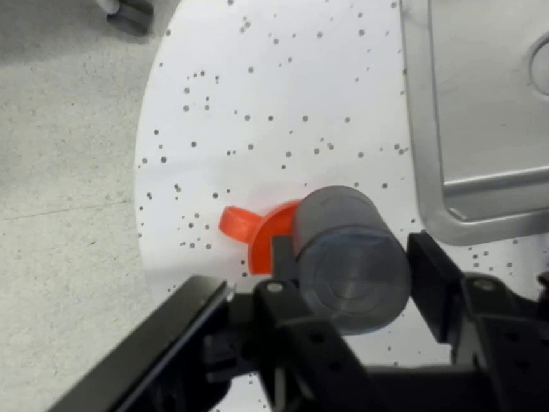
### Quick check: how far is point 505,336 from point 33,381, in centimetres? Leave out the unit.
98.6

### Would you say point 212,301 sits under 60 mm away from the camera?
No

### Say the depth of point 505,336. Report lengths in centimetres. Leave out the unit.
9.2

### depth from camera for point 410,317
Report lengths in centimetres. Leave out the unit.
27.6

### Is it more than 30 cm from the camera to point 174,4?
Yes

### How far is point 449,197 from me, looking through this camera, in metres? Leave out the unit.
0.300

